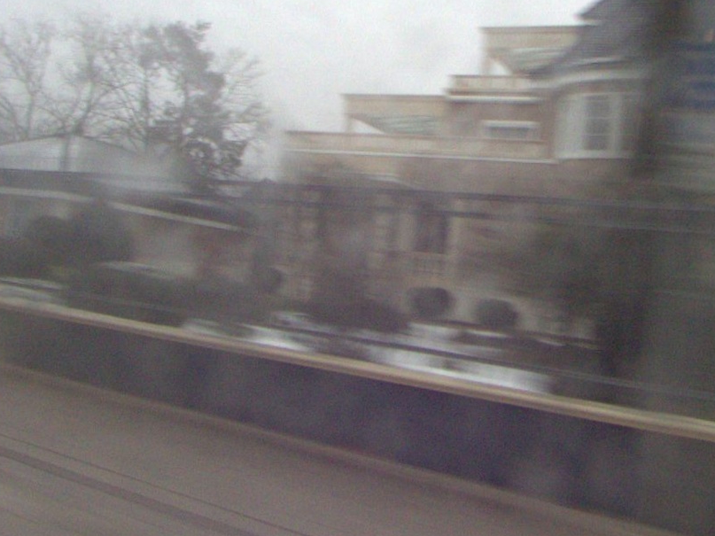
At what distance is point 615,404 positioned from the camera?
684cm

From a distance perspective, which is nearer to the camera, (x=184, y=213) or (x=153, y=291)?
(x=184, y=213)

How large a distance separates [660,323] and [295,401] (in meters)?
2.97

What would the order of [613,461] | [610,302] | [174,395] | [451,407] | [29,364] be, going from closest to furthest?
1. [613,461]
2. [451,407]
3. [610,302]
4. [174,395]
5. [29,364]

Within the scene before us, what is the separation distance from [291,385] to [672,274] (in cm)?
312

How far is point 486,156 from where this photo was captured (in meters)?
28.4

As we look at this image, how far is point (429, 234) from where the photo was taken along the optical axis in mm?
6709

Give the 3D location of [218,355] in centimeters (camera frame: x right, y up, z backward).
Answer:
(-122, -75, -767)

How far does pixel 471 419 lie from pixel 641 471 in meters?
1.25

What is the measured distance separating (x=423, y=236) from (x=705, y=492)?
8.73ft

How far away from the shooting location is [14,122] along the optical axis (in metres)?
57.3

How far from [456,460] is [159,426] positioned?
99.0 inches

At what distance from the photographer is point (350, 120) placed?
3358 cm

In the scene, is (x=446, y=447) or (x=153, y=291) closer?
(x=446, y=447)

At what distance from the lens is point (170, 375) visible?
7965mm

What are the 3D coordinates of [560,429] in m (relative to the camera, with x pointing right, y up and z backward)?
(1.39, -1.06, -5.94)

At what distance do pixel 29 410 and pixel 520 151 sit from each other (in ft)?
74.8

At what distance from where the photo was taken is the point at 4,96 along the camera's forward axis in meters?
56.7

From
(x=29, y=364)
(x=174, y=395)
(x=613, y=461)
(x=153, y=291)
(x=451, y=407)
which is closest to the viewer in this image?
(x=613, y=461)

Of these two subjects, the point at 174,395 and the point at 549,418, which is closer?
the point at 549,418

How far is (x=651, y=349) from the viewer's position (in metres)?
6.57

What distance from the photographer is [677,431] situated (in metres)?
5.43

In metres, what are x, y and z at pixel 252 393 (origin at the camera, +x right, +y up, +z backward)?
(-0.89, -1.03, -7.42)
